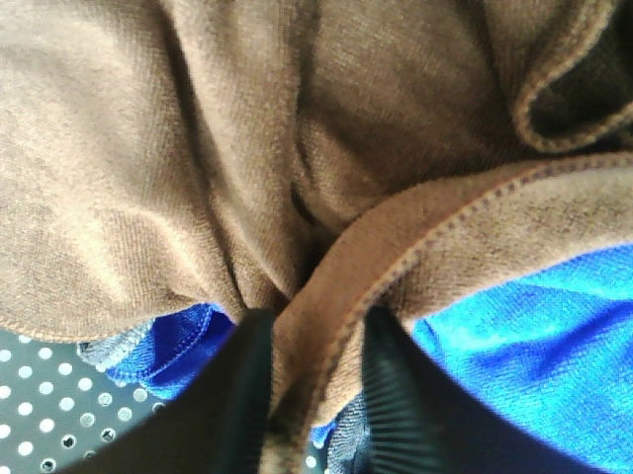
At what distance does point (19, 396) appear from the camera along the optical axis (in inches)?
7.50

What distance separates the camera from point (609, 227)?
4.58 inches

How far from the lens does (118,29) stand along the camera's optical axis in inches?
5.03

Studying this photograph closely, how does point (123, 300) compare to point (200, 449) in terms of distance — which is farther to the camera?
point (123, 300)

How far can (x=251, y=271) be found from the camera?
0.551 ft

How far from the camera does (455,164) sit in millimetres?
128

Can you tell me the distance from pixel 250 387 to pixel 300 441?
0.86 inches

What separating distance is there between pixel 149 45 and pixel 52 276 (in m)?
0.092

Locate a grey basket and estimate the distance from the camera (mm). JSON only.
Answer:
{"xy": [40, 405], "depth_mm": 192}

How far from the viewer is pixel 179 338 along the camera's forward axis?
217 mm

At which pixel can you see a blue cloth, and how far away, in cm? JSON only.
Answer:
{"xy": [535, 335], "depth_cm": 14.9}

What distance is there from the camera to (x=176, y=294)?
0.180 meters

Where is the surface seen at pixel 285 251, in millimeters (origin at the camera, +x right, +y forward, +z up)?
(-9, 150, -11)

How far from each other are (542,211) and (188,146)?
0.318ft

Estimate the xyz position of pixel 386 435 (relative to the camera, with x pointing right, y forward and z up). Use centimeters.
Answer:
(1.3, 9.1, -4.1)

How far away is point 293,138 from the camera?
0.453 feet

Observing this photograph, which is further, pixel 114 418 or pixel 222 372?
pixel 114 418

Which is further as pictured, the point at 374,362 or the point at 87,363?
the point at 87,363

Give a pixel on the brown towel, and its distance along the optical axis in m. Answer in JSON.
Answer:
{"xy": [247, 148], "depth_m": 0.136}

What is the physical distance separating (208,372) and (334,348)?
2.5 cm
